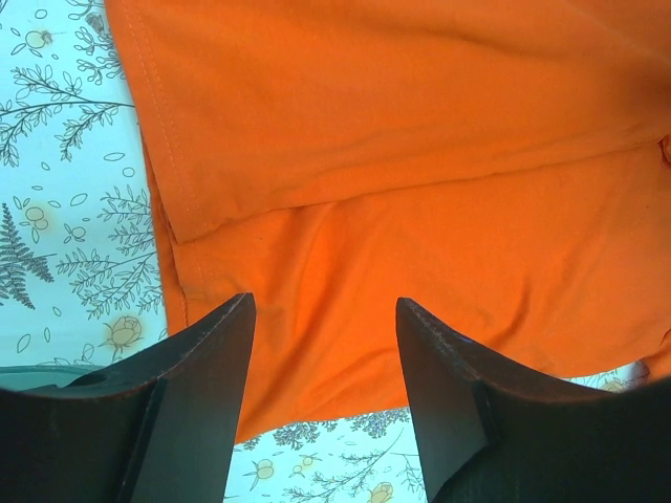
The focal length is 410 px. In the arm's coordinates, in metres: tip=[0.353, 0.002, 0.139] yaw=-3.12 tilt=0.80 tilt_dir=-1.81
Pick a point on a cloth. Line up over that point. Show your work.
Cloth: pixel (352, 156)
Where the gripper would land: (280, 264)
Offset right in the picture ≈ 0.046 m
Offset up in the picture ≈ 0.068 m
Picture right, in the arm's axes = (cos(yaw), sin(yaw)) = (cos(-3.12), sin(-3.12)) = (-1.000, -0.022)
Picture up, in the arm's axes = (-sin(yaw), cos(yaw)) = (0.022, -1.000)
Move = offset right × picture right + offset up × picture up = 0.046 × (-1.000, -0.022) + 0.068 × (0.022, -1.000) = (-0.045, -0.069) m
Goal = tip + move = (0.353, 0.002) + (-0.045, -0.069) = (0.308, -0.067) m
Distance to move = √((-0.045)² + (-0.069)²) = 0.082 m
Lined up before the move (within 0.02 m)? 0.082 ≥ 0.02, so no
